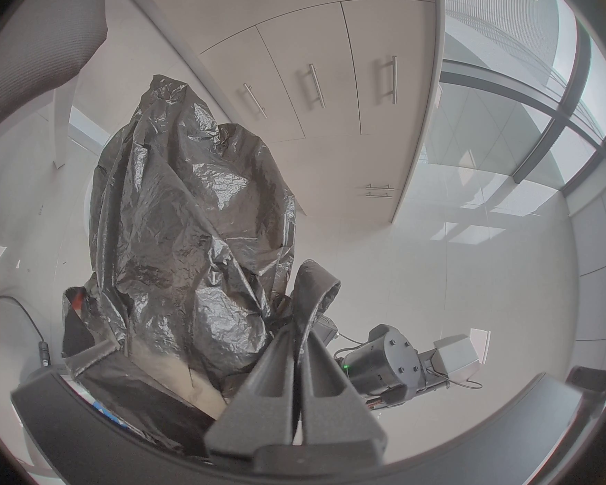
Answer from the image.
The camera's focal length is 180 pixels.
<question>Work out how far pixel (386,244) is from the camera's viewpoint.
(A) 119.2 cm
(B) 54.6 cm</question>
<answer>A</answer>
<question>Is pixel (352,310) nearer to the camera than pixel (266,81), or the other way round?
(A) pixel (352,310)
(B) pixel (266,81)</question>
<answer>B</answer>
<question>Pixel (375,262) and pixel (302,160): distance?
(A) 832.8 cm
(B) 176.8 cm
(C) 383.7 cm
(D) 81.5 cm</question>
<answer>D</answer>
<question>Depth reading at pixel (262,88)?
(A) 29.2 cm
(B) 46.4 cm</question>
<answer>B</answer>
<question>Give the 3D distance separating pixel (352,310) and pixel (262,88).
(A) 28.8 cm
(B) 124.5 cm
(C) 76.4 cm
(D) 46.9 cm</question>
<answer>B</answer>
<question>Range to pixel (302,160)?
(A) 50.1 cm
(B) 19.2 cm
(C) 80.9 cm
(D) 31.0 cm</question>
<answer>C</answer>
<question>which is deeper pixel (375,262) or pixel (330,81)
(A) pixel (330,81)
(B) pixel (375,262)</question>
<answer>B</answer>
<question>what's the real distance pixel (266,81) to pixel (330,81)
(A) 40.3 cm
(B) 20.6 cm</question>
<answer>B</answer>
